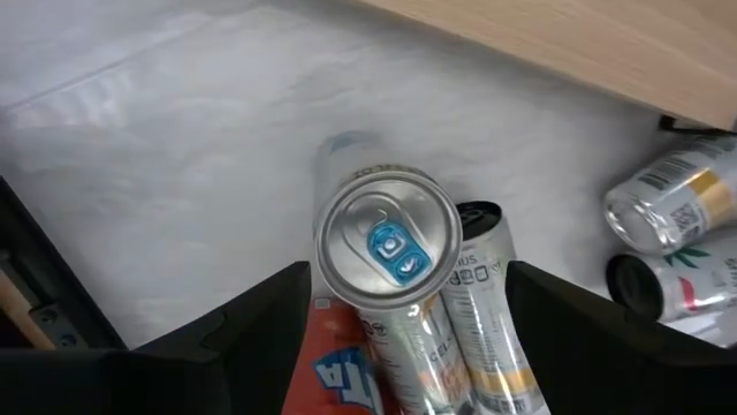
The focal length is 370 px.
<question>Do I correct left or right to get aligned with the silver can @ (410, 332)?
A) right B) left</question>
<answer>A)</answer>
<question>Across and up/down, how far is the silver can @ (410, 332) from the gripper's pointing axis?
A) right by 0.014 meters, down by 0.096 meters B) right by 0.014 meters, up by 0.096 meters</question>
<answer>A)</answer>
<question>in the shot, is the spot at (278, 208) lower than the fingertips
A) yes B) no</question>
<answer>B)</answer>
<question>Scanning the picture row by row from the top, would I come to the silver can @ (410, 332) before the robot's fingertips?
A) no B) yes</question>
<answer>A)</answer>
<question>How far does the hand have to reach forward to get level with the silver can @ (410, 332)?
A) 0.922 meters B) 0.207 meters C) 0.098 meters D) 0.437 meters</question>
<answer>C)</answer>
